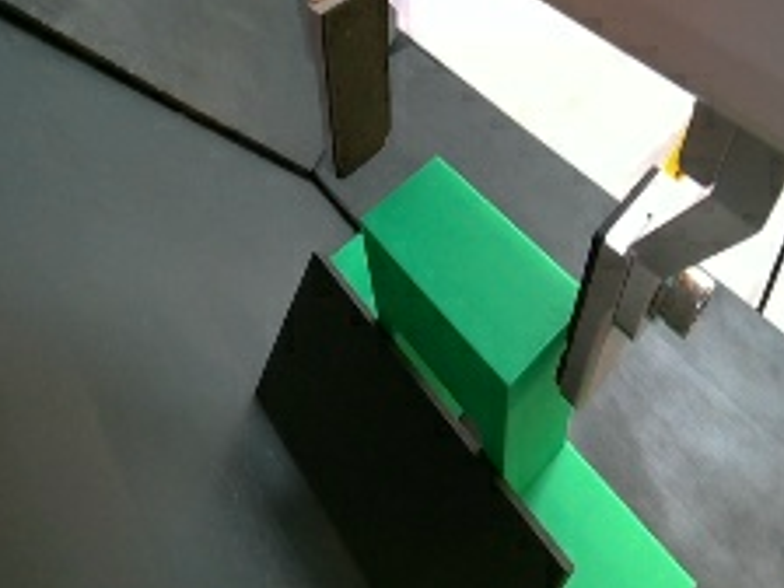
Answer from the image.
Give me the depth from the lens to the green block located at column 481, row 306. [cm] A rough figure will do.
Roughly 14 cm

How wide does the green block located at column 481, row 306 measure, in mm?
Roughly 42 mm

